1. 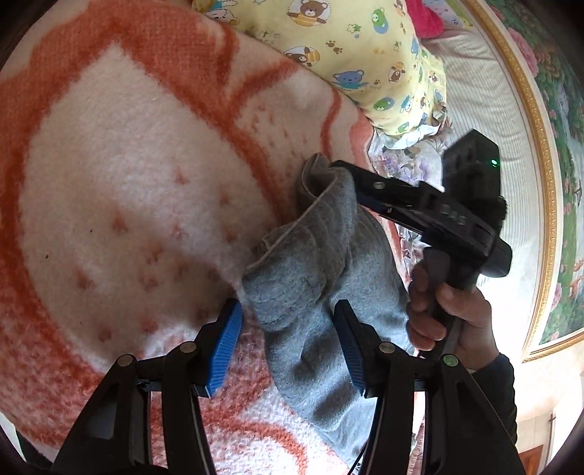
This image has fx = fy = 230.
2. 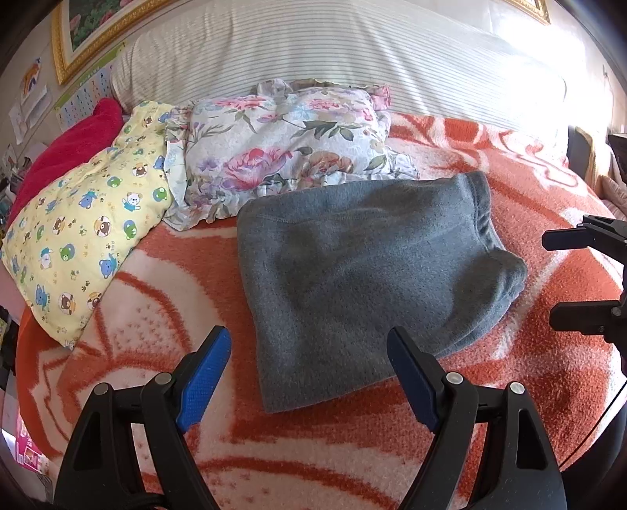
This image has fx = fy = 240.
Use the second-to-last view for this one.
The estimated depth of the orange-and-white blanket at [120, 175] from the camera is 7.4 centimetres.
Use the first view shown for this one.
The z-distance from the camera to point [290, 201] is 16.4 centimetres.
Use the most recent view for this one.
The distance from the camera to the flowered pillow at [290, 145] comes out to 35.8 centimetres.
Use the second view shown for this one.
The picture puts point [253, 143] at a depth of 35.5 centimetres.
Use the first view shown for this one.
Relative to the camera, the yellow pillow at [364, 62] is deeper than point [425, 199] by 3.6 centimetres.
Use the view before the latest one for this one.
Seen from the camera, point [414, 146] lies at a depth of 30.8 centimetres.
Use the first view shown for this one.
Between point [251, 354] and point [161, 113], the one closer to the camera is point [161, 113].
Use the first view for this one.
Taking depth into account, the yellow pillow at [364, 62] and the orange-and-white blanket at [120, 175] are 21.6 centimetres apart.
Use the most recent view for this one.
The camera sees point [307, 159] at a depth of 35.6 centimetres.
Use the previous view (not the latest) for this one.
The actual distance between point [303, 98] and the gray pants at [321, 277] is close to 15.7 centimetres.
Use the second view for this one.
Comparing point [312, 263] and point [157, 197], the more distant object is point [157, 197].
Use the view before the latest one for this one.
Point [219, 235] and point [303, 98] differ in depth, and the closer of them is point [219, 235].
